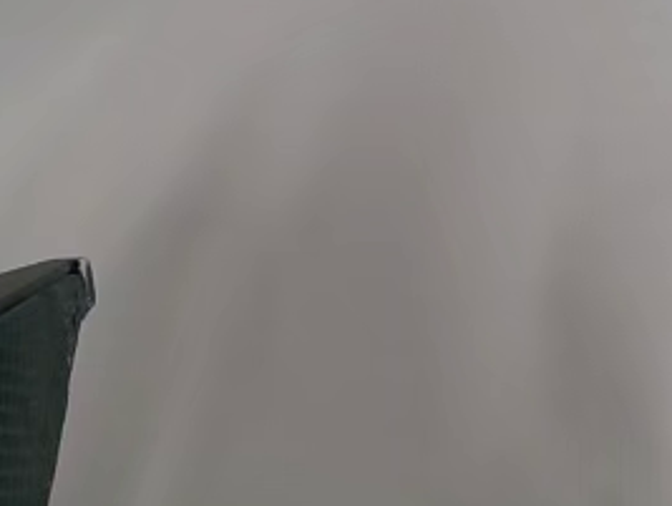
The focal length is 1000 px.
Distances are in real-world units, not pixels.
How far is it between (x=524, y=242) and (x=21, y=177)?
98 millimetres

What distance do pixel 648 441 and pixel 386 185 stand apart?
0.073m

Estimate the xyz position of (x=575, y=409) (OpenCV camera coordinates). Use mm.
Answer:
(41, 27, 171)

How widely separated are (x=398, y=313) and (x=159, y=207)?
5.0 cm

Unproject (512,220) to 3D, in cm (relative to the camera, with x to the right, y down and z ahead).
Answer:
(3.6, -0.7, 20.2)

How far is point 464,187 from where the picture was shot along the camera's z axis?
0.207 m

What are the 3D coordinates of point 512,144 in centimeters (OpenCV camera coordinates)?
(3.9, -2.4, 21.8)

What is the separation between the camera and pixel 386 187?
204 millimetres

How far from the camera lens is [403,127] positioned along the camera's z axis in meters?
0.217

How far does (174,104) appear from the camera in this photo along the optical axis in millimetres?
212

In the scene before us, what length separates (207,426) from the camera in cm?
16.1

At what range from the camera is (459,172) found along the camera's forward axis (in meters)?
0.210

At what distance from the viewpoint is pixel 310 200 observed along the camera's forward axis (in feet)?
0.652

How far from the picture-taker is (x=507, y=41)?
0.806 feet

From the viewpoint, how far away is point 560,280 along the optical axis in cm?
19.1
